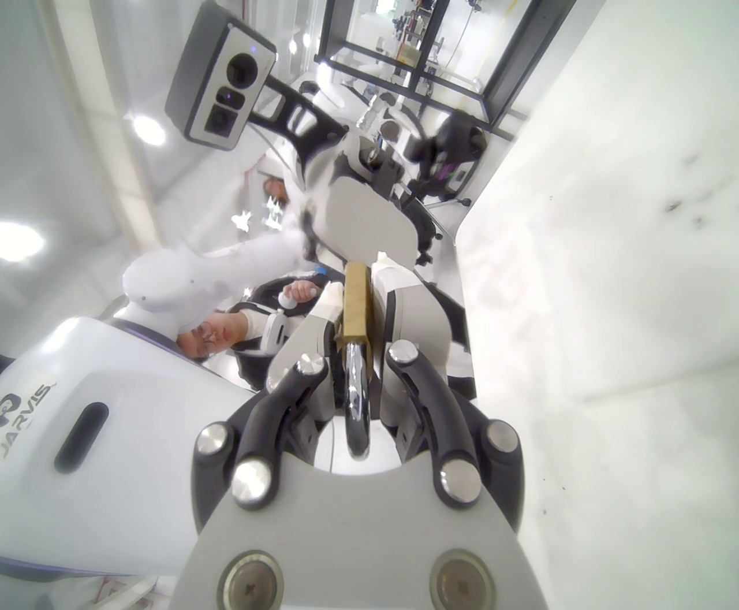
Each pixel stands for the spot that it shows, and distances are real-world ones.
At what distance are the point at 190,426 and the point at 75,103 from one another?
356.0 cm

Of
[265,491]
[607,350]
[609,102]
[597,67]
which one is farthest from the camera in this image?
[597,67]

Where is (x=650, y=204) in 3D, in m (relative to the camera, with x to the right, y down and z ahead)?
(0.210, -0.068, 0.189)

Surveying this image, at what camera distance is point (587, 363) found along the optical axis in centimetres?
20.7

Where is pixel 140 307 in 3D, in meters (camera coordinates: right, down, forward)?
(-0.347, 0.016, 0.417)

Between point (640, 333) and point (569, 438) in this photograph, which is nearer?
point (640, 333)

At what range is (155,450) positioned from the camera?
0.937ft

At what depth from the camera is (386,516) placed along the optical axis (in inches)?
2.10

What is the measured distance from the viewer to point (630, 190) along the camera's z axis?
208mm

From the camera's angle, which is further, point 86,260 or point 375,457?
point 86,260

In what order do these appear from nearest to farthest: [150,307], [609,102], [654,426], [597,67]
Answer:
[654,426]
[609,102]
[597,67]
[150,307]

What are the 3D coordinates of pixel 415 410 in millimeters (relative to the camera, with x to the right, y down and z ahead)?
(13, 31, 75)

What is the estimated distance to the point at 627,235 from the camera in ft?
0.66

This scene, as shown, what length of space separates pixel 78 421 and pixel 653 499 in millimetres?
465

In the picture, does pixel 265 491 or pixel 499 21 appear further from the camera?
pixel 499 21

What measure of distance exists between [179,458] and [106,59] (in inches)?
143.10

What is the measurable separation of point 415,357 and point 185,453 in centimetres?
34.3

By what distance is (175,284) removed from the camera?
43.3cm

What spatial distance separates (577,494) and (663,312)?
0.451 feet

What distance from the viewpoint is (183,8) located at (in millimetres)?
2606

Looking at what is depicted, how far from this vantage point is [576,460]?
19.4 centimetres

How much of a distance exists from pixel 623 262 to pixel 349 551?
0.26 metres

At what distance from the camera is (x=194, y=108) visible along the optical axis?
0.461ft
